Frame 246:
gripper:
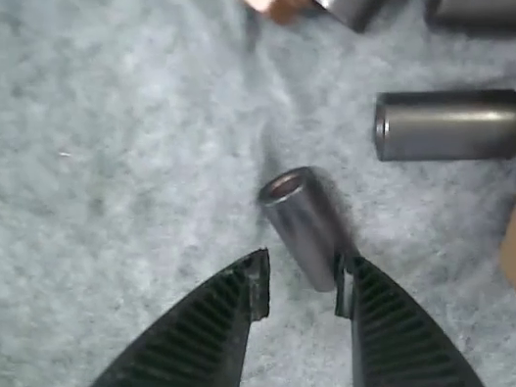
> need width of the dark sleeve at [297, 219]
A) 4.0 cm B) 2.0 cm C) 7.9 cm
B) 2.0 cm
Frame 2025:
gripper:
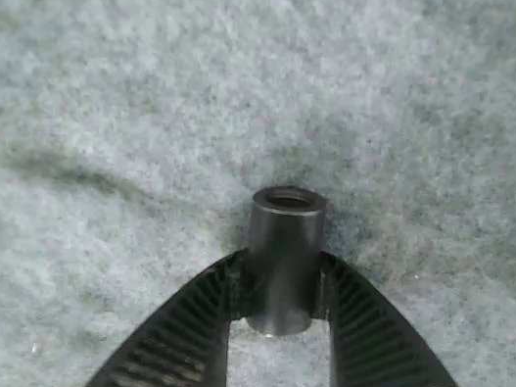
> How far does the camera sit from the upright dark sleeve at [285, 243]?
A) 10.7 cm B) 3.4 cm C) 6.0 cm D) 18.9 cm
A) 10.7 cm
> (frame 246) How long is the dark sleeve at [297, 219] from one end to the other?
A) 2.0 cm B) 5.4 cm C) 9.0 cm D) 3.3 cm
D) 3.3 cm
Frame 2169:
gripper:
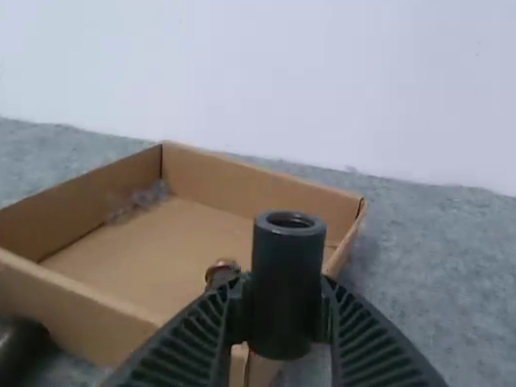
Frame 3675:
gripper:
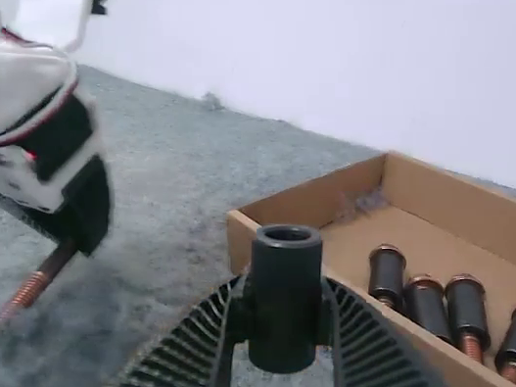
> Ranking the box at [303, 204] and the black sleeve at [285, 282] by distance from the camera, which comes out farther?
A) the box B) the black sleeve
A) the box
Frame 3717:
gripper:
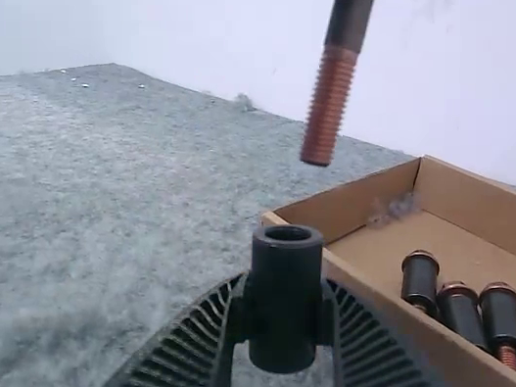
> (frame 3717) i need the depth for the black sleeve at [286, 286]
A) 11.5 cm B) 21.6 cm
A) 11.5 cm
